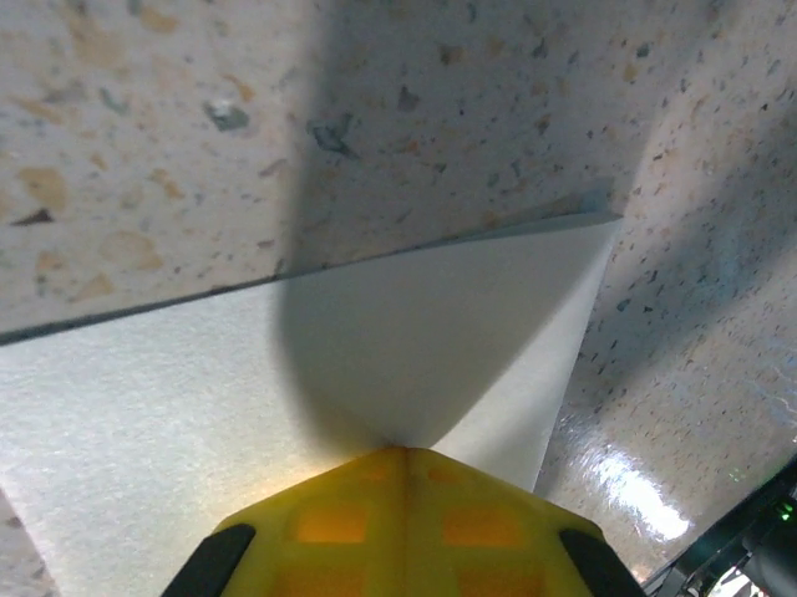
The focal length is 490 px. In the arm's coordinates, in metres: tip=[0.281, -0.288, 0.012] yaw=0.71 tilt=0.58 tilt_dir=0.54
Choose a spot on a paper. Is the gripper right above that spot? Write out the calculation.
Paper: pixel (153, 423)
Where the gripper would land: (399, 468)
Error right in the picture ≈ -0.037 m
Error up in the picture ≈ 0.033 m
Picture right, in the arm's axes = (cos(yaw), sin(yaw)) = (cos(0.71), sin(0.71)) = (0.758, 0.652)
Picture up, in the arm's axes = (-sin(yaw), cos(yaw)) = (-0.652, 0.758)
Move = error right × picture right + error up × picture up = -0.037 × (0.758, 0.652) + 0.033 × (-0.652, 0.758) = (-0.050, 0.001) m
New position = tip + move = (0.281, -0.288) + (-0.050, 0.001) = (0.231, -0.287) m
Length of the move = √((-0.050)² + 0.001²) = 0.050 m
Lined up (within 0.02 m)? 0.050 ≥ 0.02, so no
